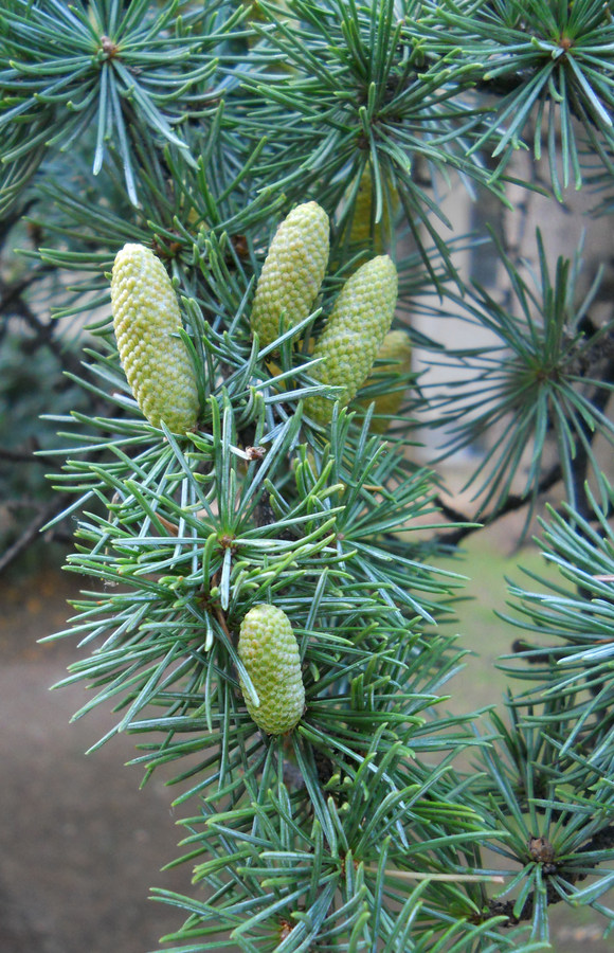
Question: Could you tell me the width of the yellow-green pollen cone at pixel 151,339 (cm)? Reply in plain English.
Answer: In reality, the yellow-green pollen cone at pixel 151,339 is 1.4 centimeters wide.

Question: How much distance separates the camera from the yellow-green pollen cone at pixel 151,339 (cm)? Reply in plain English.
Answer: The camera is separated from the yellow-green pollen cone at pixel 151,339 by 24.7 centimeters.

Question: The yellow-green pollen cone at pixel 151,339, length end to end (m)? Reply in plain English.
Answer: Measured end to end, the yellow-green pollen cone at pixel 151,339 is approximately 0.039 meters.

